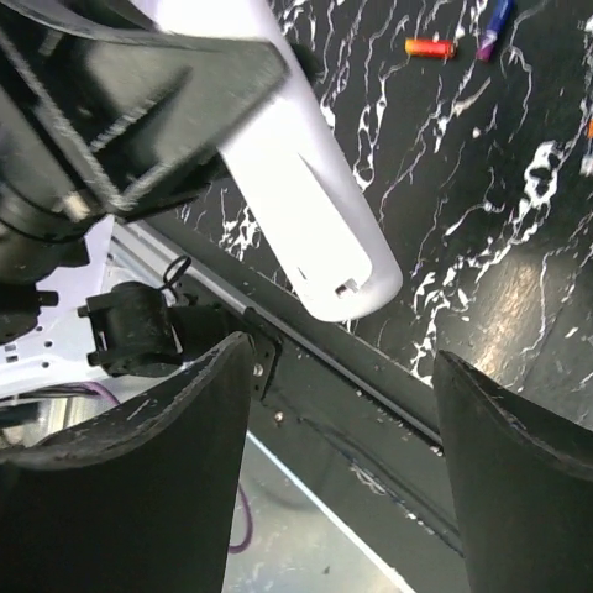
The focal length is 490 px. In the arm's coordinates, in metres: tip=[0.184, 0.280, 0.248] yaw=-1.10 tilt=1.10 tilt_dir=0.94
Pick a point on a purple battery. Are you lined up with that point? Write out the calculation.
Purple battery: at (497, 24)
Spot straight below the gripper: (574, 340)
Error right in the picture ≈ -0.038 m
Error up in the picture ≈ 0.228 m
Picture right, in the arm's axes = (cos(yaw), sin(yaw)) = (cos(-1.10), sin(-1.10)) = (0.454, -0.891)
Picture up, in the arm's axes = (-sin(yaw), cos(yaw)) = (0.891, 0.454)
Move = error right * picture right + error up * picture up = -0.038 * (0.454, -0.891) + 0.228 * (0.891, 0.454) = (0.186, 0.137) m
Target = tip + move = (0.184, 0.280) + (0.186, 0.137) = (0.370, 0.417) m
Distance to move = sqrt(0.186^2 + 0.137^2) = 0.231 m
Lined up (within 0.02 m)? 0.231 >= 0.02, so no
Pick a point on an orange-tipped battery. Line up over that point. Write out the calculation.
Orange-tipped battery: at (423, 48)
Spot straight below the gripper: (574, 340)
Error right in the picture ≈ -0.099 m
Error up in the picture ≈ 0.232 m
Picture right, in the arm's axes = (cos(yaw), sin(yaw)) = (cos(-1.10), sin(-1.10)) = (0.454, -0.891)
Picture up, in the arm's axes = (-sin(yaw), cos(yaw)) = (0.891, 0.454)
Move = error right * picture right + error up * picture up = -0.099 * (0.454, -0.891) + 0.232 * (0.891, 0.454) = (0.162, 0.194) m
Target = tip + move = (0.184, 0.280) + (0.162, 0.194) = (0.346, 0.474) m
Distance to move = sqrt(0.162^2 + 0.194^2) = 0.253 m
Lined up before the move (within 0.02 m)? 0.253 >= 0.02, so no
